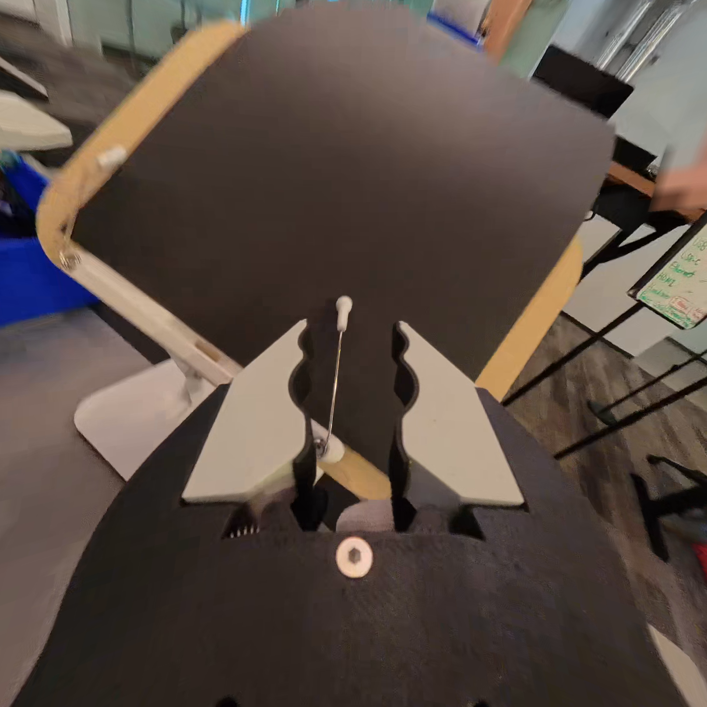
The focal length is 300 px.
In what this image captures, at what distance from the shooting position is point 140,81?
3412 millimetres

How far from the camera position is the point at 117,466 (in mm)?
268

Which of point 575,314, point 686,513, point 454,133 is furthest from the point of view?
point 575,314

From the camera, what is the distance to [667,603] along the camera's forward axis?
137.6 cm

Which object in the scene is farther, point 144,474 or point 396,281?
point 396,281

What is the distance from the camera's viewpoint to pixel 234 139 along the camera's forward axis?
22.4cm

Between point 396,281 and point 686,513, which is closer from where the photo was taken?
point 396,281

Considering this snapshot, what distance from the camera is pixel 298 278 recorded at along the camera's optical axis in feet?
0.664

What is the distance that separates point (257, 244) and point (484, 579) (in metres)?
0.215

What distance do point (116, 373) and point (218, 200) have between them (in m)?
0.237

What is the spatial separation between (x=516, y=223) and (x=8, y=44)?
15.417ft

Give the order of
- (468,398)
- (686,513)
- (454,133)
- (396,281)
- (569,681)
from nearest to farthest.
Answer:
(569,681) → (468,398) → (396,281) → (454,133) → (686,513)

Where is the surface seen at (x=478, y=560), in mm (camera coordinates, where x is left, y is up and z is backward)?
(-21, -35, -49)

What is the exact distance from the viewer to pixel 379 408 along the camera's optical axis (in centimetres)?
18.7

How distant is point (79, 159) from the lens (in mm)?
213

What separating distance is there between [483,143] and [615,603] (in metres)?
0.272

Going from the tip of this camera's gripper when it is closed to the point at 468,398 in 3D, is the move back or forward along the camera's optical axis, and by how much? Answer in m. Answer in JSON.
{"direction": "back", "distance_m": 0.064}

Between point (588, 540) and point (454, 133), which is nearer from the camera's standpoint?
point (588, 540)

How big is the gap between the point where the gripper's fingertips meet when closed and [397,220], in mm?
104

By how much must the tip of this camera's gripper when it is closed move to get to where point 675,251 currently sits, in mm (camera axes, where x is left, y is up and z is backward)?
(-918, 276, -694)

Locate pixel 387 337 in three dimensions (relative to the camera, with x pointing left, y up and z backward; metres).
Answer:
(-0.022, 0.010, -0.194)

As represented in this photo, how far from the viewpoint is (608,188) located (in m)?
1.056

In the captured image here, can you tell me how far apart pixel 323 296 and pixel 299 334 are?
88 millimetres

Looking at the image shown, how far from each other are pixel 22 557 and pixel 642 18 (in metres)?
4.569

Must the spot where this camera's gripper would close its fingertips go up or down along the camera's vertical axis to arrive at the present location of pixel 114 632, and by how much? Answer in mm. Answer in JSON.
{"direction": "down", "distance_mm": 54}

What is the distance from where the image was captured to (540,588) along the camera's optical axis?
0.046m

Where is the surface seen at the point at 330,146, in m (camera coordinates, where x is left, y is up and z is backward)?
(0.018, 0.156, -0.223)
